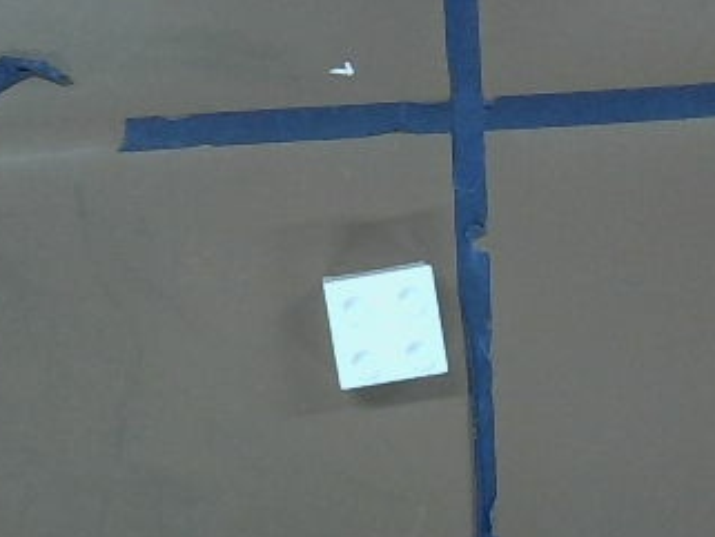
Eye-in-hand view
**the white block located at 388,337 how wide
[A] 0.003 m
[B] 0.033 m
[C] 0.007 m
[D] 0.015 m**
[B] 0.033 m

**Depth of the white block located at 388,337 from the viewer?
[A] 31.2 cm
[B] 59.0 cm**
[A] 31.2 cm

